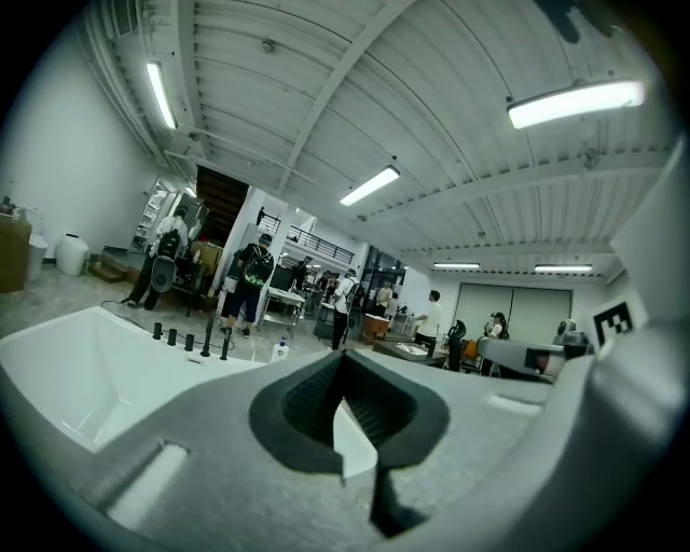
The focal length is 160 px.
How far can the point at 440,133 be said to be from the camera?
1192 mm

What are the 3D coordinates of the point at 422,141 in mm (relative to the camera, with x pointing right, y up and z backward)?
(833, 1422, -1378)

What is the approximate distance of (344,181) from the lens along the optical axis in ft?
8.20

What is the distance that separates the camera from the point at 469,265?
3.28 metres

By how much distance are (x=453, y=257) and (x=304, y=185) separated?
3.67m

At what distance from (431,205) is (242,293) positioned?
3098 mm

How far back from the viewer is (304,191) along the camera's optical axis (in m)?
3.10

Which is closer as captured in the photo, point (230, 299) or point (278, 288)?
point (230, 299)

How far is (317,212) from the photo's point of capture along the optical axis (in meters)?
3.43

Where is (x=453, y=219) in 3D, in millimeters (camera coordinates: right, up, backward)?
(1886, 942, -2458)

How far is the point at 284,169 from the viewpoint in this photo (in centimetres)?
254.6

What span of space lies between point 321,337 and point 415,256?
3195mm

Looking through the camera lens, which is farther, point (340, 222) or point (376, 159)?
point (340, 222)

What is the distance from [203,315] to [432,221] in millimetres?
4438

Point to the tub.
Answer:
(77,371)

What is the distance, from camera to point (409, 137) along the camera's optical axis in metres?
1.38

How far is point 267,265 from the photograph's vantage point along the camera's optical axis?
2.32 metres

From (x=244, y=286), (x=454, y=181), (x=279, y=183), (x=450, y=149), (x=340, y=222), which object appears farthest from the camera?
(x=340, y=222)
